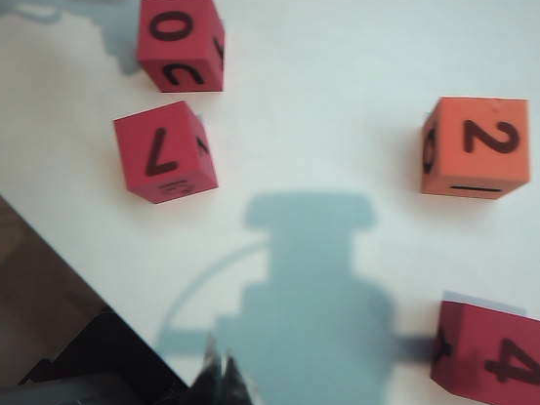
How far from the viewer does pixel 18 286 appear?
1131 mm

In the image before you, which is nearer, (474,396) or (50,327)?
(474,396)

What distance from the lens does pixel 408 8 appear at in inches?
13.53

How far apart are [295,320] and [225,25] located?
0.236m

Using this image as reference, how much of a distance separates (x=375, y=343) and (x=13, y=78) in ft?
1.164

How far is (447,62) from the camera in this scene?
0.332 m

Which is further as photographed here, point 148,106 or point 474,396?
point 148,106

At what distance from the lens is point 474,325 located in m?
0.248

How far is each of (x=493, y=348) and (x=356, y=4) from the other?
0.263m

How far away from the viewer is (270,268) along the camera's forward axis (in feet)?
1.038

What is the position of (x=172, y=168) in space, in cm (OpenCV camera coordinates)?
(-6.3, -2.2, 28.5)

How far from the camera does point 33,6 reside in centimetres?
38.2

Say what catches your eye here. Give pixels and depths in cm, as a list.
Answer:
- brown floor (4, 246): 115.3 cm

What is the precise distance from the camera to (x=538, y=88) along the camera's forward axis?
321mm

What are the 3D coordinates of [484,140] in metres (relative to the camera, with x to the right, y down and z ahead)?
(0.128, -0.037, 0.266)

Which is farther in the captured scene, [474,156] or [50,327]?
[50,327]

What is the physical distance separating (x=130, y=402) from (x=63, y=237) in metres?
0.634

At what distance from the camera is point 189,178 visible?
0.966 ft
